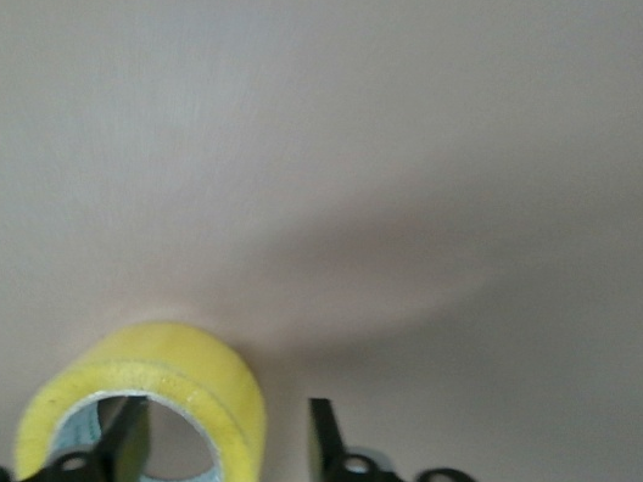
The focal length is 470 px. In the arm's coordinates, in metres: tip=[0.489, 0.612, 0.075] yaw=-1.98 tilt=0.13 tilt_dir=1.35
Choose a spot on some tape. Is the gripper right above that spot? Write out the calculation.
Tape: pixel (174, 364)
Spot straight below the gripper: (261, 342)
Error right in the picture: about -0.029 m
Error up in the picture: about 0.011 m (measured parallel to the ground, though from here the point appears below the landing spot)
Picture right, in the arm's axes = (cos(yaw), sin(yaw)) = (cos(-1.98), sin(-1.98)) = (-0.398, -0.917)
Picture up, in the arm's axes = (-sin(yaw), cos(yaw)) = (0.917, -0.398)
Move = error right * picture right + error up * picture up = -0.029 * (-0.398, -0.917) + 0.011 * (0.917, -0.398) = (0.022, 0.022) m
Goal = tip + move = (0.489, 0.612) + (0.022, 0.022) = (0.511, 0.634) m
Distance to move = sqrt(0.022^2 + 0.022^2) = 0.031 m
Lined up (within 0.02 m)? 0.031 >= 0.02, so no
